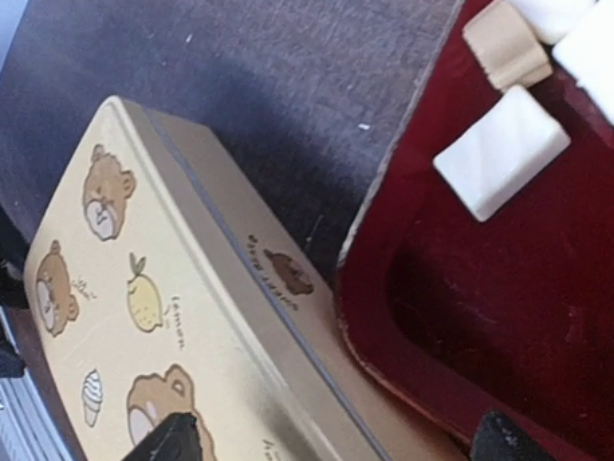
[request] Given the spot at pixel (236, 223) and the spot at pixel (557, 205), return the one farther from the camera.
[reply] Probably the spot at pixel (236, 223).
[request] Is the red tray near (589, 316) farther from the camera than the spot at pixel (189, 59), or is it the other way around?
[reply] It's the spot at pixel (189, 59).
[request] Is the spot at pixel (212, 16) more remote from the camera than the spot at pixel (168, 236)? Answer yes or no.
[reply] Yes
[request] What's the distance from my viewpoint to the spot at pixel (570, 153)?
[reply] 113 millimeters from the camera.
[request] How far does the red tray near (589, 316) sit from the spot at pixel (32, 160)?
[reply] Around 386 millimeters.
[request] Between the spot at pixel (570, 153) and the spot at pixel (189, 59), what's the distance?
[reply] About 181 millimeters apart.
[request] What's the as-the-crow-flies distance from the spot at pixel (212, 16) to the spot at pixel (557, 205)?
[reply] Just about 181 millimeters.
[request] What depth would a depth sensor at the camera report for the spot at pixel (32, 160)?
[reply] Roughly 329 millimeters from the viewpoint.
